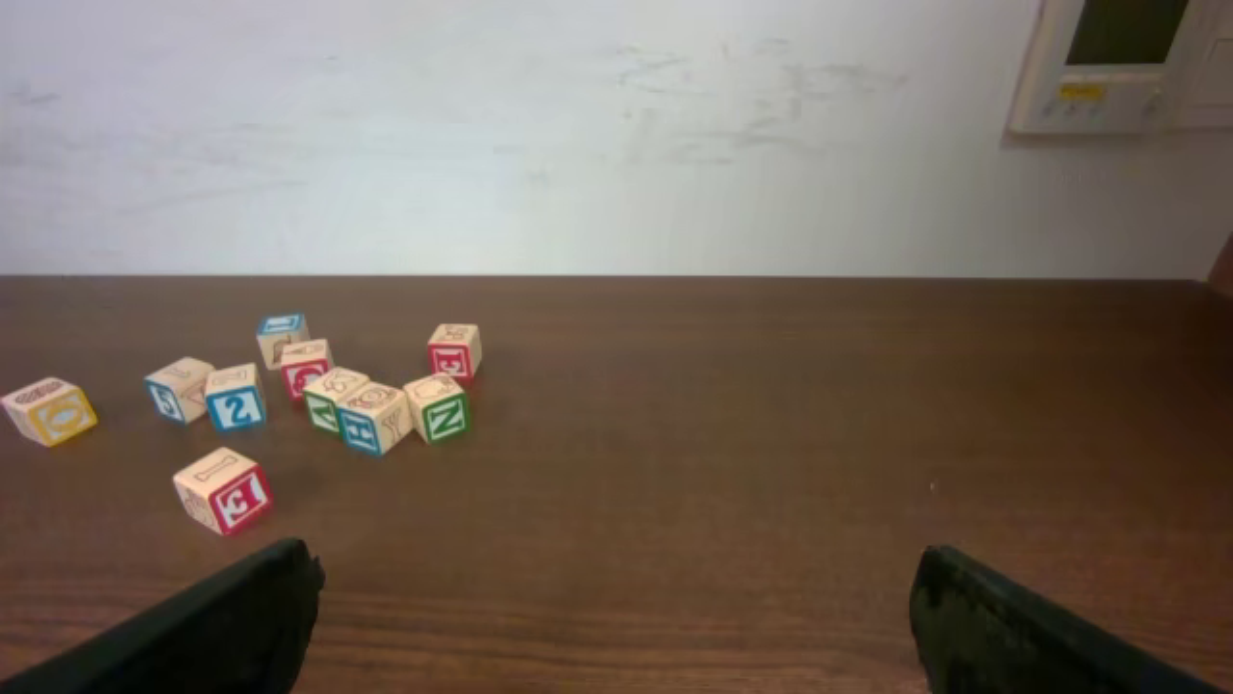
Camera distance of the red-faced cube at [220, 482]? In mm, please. 323 mm.
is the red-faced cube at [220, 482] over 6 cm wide No.
